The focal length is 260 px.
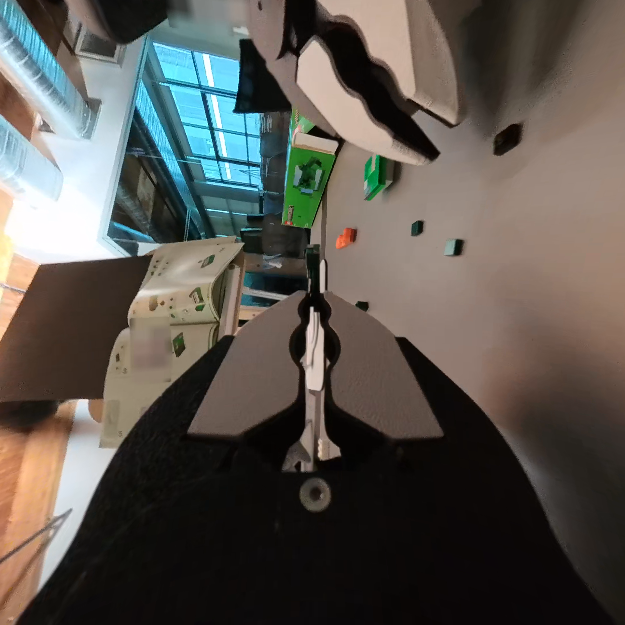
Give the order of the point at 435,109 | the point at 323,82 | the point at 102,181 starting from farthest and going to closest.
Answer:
the point at 102,181 → the point at 323,82 → the point at 435,109

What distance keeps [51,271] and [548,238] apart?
79.3 cm

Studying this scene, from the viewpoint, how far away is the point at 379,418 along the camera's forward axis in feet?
0.222

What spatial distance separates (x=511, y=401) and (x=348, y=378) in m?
0.068

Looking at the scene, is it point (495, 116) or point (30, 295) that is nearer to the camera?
point (495, 116)

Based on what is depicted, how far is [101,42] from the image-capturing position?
2.893m

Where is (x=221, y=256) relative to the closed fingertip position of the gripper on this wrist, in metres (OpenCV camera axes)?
(-0.169, -0.095, 0.341)

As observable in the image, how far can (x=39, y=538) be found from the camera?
9.613 ft

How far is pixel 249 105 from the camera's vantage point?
1.234 m

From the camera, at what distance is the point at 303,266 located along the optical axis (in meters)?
4.009

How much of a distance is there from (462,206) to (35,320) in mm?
720

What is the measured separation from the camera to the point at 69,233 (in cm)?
248.6

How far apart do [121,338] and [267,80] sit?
1.408 metres

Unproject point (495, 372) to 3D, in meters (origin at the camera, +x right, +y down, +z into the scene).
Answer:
(0.074, 0.024, 0.106)

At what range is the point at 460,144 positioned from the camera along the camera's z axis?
0.137m

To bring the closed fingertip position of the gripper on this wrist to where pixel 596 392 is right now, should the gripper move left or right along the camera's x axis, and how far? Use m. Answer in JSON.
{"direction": "right", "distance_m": 0.079}

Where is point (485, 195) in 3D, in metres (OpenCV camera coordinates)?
(0.078, -0.053, 0.118)

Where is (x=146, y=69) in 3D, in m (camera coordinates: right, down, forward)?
(-2.246, -3.289, 3.545)

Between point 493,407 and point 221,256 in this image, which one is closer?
point 493,407

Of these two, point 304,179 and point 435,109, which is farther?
point 304,179

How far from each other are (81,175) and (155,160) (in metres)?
2.196

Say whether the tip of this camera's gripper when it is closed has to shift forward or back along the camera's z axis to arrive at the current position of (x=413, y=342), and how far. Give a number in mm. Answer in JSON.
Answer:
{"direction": "forward", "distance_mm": 23}

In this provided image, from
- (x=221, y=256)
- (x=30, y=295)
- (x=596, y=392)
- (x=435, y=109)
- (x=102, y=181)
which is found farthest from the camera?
(x=102, y=181)

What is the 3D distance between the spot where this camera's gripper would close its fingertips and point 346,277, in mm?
193

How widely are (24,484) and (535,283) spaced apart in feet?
16.275

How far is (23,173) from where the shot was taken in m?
2.134

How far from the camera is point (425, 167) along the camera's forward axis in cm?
16.8
